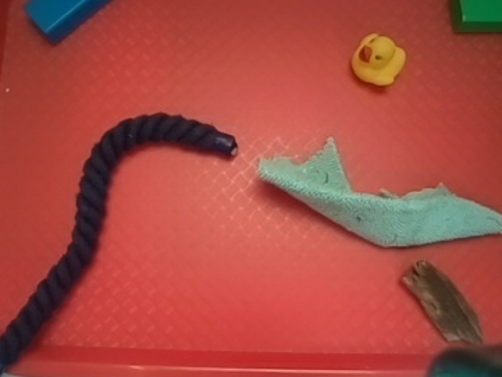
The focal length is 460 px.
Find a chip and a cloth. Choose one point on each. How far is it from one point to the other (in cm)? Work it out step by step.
Chip: at (441, 302), depth ~ 28.9 cm
Cloth: at (392, 207), depth ~ 28.1 cm
Difference in the image plane ~ 6.8 cm
Depth difference = 28.9 - 28.1 = 0.8 cm
Straight-line distance = sqrt(difference in the image plane**2 + depth difference**2) = sqrt(6.8**2 + 0.8**2) = 6.8 cm
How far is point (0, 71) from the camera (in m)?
0.30
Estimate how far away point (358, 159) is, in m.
0.30
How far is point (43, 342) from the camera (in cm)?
28.9
